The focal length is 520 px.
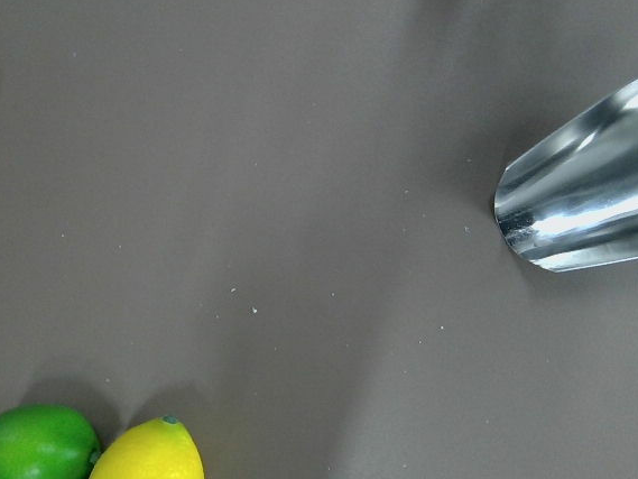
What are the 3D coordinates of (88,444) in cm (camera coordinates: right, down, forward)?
(-13.9, 12.4, 31.6)

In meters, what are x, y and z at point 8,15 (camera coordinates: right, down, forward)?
(-0.222, -0.160, 0.372)

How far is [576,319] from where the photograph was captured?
313 millimetres

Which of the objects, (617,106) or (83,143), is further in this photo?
(83,143)

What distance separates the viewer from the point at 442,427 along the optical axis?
12.56 inches

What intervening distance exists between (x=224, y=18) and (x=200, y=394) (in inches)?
9.89

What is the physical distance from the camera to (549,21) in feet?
1.07

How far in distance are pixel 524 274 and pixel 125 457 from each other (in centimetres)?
25.6

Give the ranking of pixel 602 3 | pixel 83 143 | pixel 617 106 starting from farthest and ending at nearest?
pixel 83 143, pixel 602 3, pixel 617 106

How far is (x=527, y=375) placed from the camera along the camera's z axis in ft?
1.03

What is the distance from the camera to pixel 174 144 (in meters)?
0.35

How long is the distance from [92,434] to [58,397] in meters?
0.04

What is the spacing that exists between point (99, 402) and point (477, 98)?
1.038 feet

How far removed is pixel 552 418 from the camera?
0.31m

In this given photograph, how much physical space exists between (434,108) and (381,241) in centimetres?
9.2

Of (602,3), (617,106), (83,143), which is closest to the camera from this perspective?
(617,106)

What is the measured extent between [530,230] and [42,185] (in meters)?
0.32

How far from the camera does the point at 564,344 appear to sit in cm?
31.3

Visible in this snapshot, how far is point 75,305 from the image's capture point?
35.2 cm

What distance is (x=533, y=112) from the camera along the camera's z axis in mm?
324

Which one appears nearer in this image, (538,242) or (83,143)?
(538,242)

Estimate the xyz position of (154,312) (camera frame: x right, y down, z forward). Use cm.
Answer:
(-10.9, 4.8, 34.5)

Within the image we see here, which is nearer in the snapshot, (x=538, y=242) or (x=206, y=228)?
(x=538, y=242)
